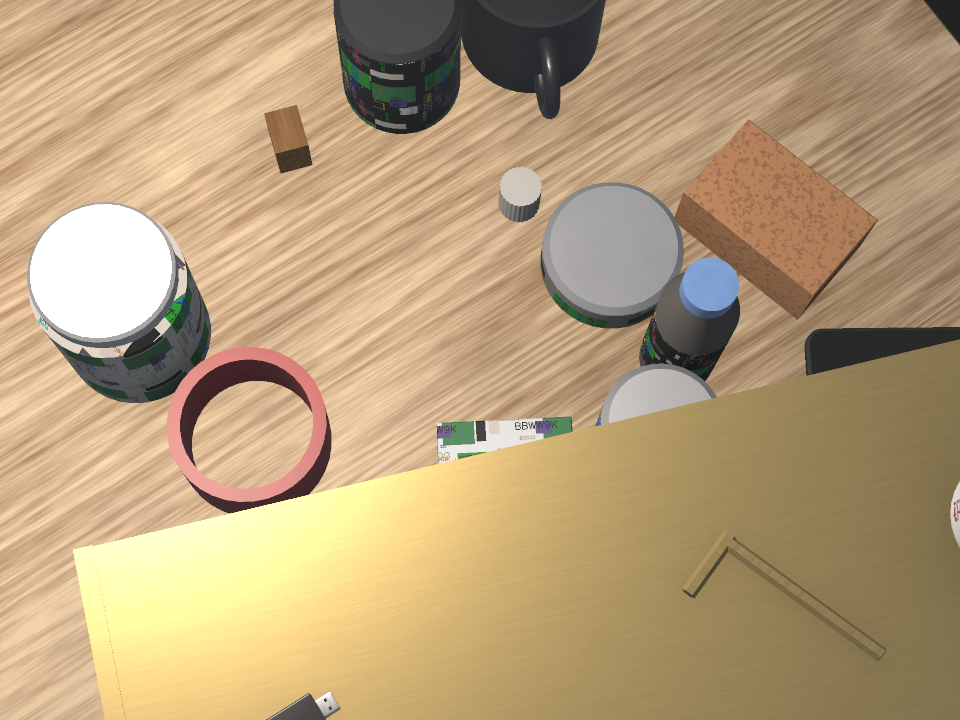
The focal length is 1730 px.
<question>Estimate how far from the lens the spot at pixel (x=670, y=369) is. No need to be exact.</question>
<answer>Depth: 93 cm.</answer>
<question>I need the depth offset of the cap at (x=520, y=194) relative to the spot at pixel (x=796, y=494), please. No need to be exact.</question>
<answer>Depth difference is 35 cm.</answer>
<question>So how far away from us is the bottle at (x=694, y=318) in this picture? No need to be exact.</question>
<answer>Maybe 93 cm.</answer>
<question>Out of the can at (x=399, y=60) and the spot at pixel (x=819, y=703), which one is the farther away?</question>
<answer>That would be the can at (x=399, y=60).</answer>
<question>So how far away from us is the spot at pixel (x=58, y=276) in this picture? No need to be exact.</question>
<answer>The depth is 93 cm.</answer>
